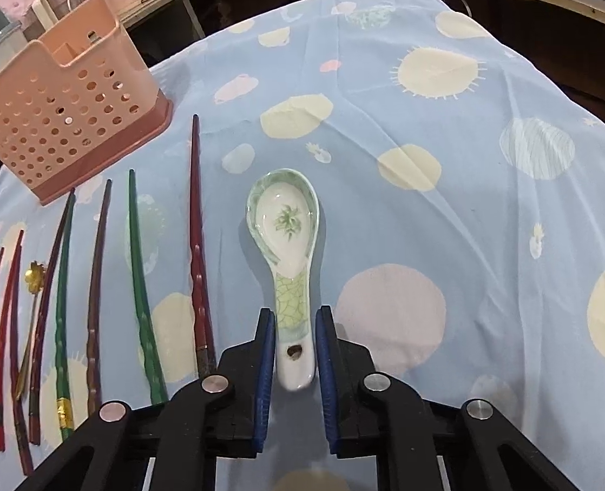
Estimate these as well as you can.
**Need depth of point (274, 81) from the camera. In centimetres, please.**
roughly 26.2 centimetres

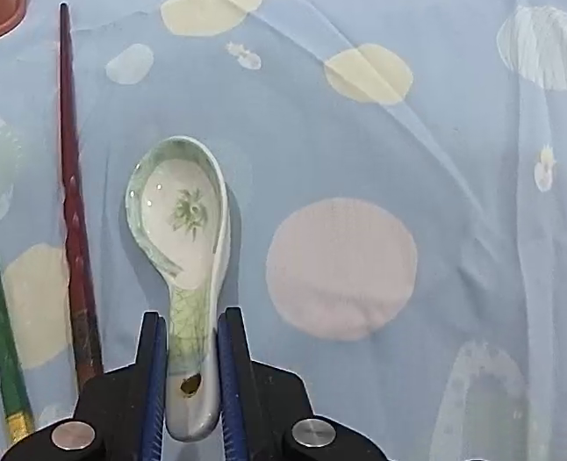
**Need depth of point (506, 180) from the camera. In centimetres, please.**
roughly 17.1 centimetres

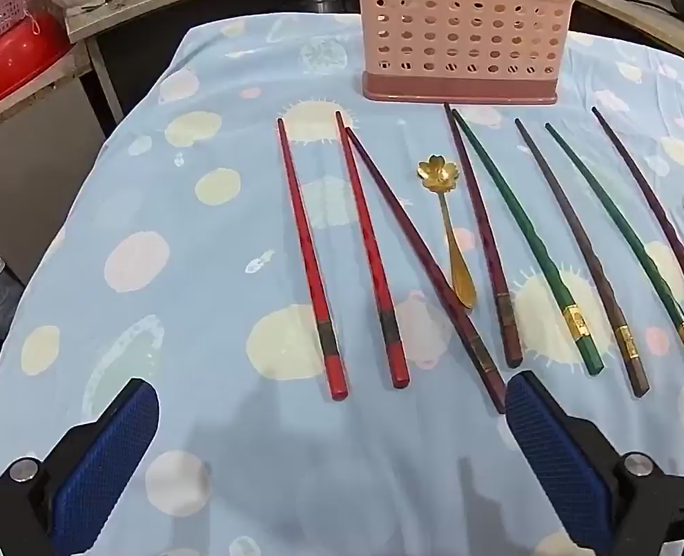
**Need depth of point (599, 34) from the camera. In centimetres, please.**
roughly 61.3 centimetres

